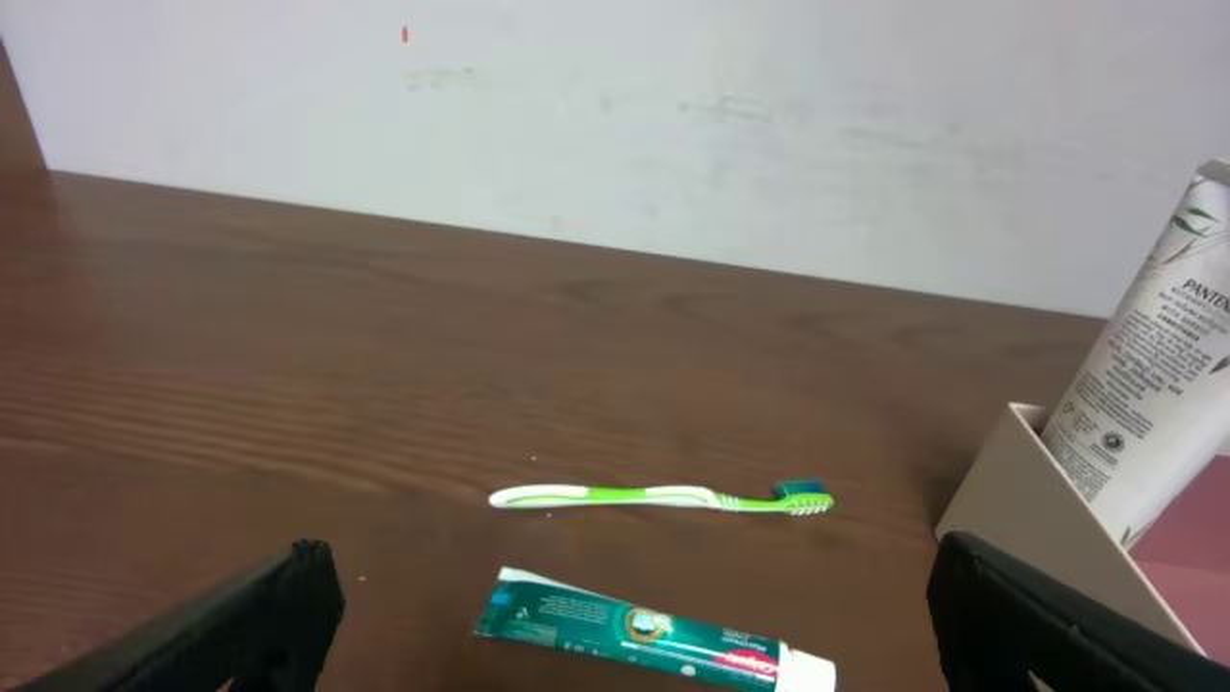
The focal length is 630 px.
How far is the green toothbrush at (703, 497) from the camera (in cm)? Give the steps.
True span ≈ 18.8 cm
Edges: (491, 497), (831, 497)
Span in the image = 831 - 491 = 340 px
Distance from the camera = focal length · true span / span in the image = 630 · 18.8 / 340 = 34.8 cm
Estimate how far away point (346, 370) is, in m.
0.398
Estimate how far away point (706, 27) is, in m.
0.505
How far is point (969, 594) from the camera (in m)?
0.084
